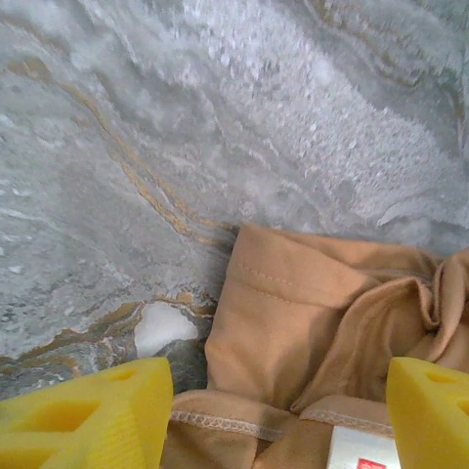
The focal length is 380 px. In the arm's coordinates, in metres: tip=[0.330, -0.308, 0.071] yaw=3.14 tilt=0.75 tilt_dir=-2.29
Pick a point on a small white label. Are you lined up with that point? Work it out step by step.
Small white label: pixel (362, 450)
Spot straight below the gripper: (214, 349)
Error right in the image ~ 0.036 m
Error up in the image ~ -0.029 m
Image right, in the arm's axes = (cos(yaw), sin(yaw)) = (cos(3.14), sin(3.14)) = (-1.000, 0.002)
Image up, in the arm's axes = (-sin(yaw), cos(yaw)) = (-0.002, -1.000)
Move = error right * image right + error up * image up = 0.036 * (-1.000, 0.002) + (-0.029) * (-0.002, -1.000) = (-0.036, 0.029) m
Goal = tip + move = (0.330, -0.308) + (-0.036, 0.029) = (0.294, -0.279) m
Distance to move = sqrt((-0.036)**2 + 0.029**2) = 0.046 m
Lined up (within 0.02 m)? 0.046 >= 0.02, so no
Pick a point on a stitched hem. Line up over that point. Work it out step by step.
Stitched hem: pixel (239, 424)
Spot straight below the gripper: (214, 349)
Error right in the image ~ 0.006 m
Error up in the image ~ -0.023 m
Image right, in the arm's axes = (cos(yaw), sin(yaw)) = (cos(3.14), sin(3.14)) = (-1.000, 0.002)
Image up, in the arm's axes = (-sin(yaw), cos(yaw)) = (-0.002, -1.000)
Move = error right * image right + error up * image up = 0.006 * (-1.000, 0.002) + (-0.023) * (-0.002, -1.000) = (-0.006, 0.023) m
Goal = tip + move = (0.330, -0.308) + (-0.006, 0.023) = (0.324, -0.285) m
Distance to move = sqrt((-0.006)**2 + 0.023**2) = 0.024 m
Lined up already (within 0.02 m)? 0.024 >= 0.02, so no
